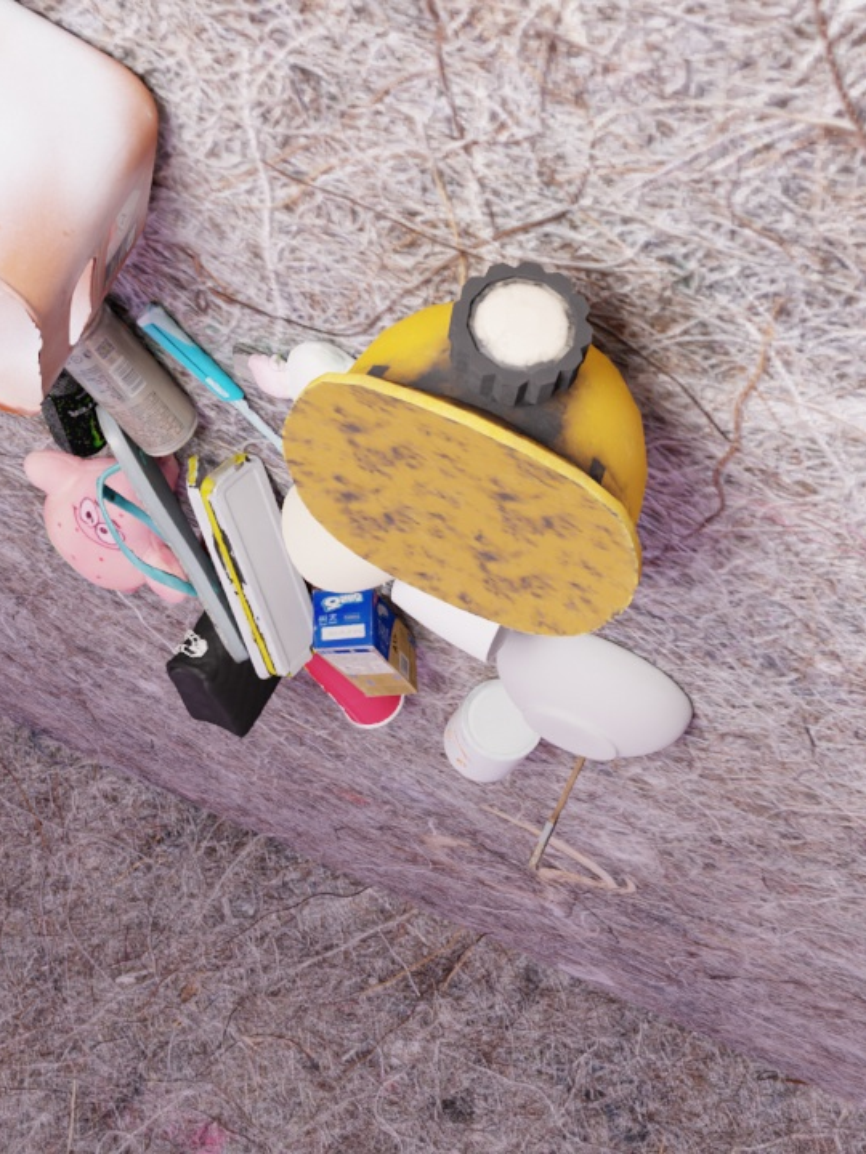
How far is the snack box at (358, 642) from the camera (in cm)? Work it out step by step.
Edges: (372, 589), (372, 696)
Physical size across the line of sight ≈ 9.8 cm
Size in pixels = 696 − 589 = 107 px
Focal length ≈ 1470 px
Depth = focal length × physical size / size in pixels = 1470 × 9.8 / 107 = 134.6 cm
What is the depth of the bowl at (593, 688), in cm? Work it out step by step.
Edges: (495, 650), (676, 740)
Physical size across the line of sight ≈ 17.3 cm
Size in pixels = √((676 − 495)² + (740 − 650)²) = 202 px
Depth = focal length × physical size / size in pixels = 1470 × 17.3 / 202 = 125.9 cm
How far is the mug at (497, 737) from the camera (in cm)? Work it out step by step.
Edges: (461, 702), (510, 773)
Physical size across the line of sight ≈ 8.4 cm
Size in pixels = √((510 − 461)² + (773 − 702)²) = 86 px
Depth = focal length × physical size / size in pixels = 1470 × 8.4 / 86 = 143.6 cm
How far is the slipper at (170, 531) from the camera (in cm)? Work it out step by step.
Edges: (101, 406), (247, 659)
Physical size across the line of sight ≈ 24.3 cm
Size in pixels = √((247 − 101)² + (659 − 406)²) = 292 px
Depth = focal length × physical size / size in pixels = 1470 × 24.3 / 292 = 122.3 cm
